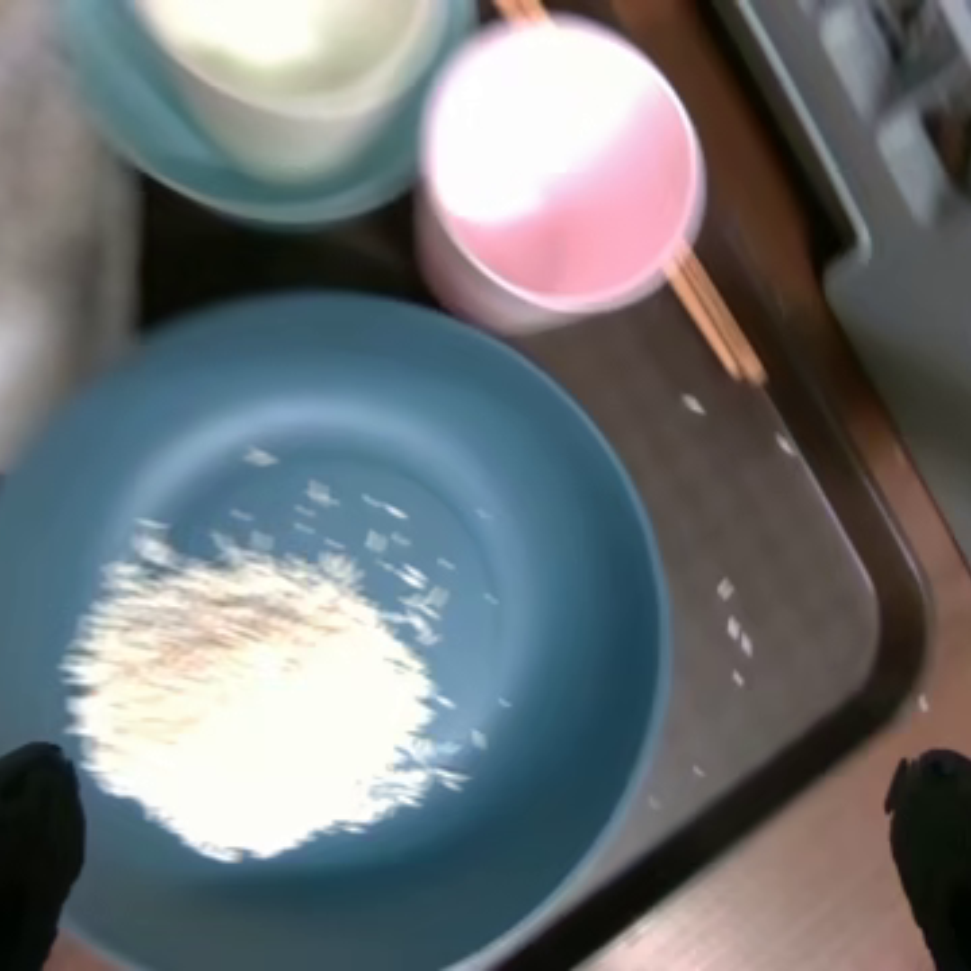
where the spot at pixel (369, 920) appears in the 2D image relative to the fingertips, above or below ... below
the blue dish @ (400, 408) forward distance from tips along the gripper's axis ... 19.8 cm
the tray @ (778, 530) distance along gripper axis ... 22.0 cm
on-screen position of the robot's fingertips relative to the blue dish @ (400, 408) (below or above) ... below
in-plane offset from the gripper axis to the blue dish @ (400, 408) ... 2.8 cm to the left and 3.1 cm down
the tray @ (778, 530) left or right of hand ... right
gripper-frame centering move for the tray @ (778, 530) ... 11.1 cm to the right and 8.8 cm down
